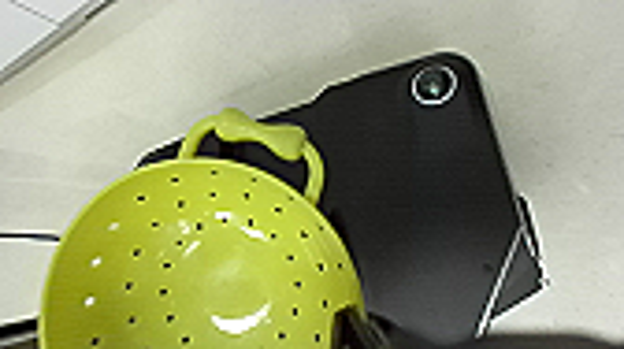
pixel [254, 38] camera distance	86.9 centimeters
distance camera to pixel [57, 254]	13.5 centimeters
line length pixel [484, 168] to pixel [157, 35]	97.1 centimeters
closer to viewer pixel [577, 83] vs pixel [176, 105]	pixel [577, 83]
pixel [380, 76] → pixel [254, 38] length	50.8 centimeters
